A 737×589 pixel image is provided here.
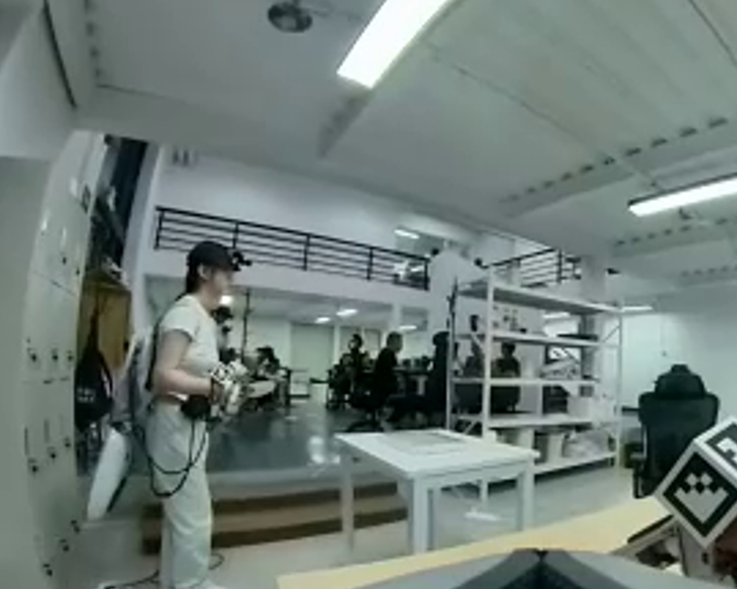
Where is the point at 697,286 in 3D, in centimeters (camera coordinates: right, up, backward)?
(391.9, 22.4, -393.6)

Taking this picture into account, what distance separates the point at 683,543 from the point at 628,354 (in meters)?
5.37

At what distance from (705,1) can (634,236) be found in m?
3.40

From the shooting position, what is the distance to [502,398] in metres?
4.04

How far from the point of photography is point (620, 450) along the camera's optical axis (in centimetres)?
369.1

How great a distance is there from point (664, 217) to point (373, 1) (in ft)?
11.39

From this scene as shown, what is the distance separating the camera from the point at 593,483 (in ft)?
10.52

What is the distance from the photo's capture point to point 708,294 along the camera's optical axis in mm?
3849

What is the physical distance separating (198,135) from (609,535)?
3495 mm

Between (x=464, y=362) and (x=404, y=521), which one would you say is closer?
(x=404, y=521)

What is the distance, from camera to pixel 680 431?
1.79m

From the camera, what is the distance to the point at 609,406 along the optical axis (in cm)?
377.8

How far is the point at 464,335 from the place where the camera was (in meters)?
3.60

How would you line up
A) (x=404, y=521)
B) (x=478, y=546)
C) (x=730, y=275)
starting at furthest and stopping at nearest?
(x=730, y=275) > (x=404, y=521) > (x=478, y=546)

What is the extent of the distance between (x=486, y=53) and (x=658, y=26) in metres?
0.95

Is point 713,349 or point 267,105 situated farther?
point 713,349

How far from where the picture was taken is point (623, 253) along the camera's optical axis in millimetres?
4279

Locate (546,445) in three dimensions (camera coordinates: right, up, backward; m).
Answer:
(1.606, -1.426, -3.430)

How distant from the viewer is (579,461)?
344.8 cm

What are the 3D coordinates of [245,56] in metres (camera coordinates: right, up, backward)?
(-0.823, 1.439, -2.534)

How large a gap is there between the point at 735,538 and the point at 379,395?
440.0 centimetres

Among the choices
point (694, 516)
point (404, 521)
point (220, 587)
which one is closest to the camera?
point (694, 516)
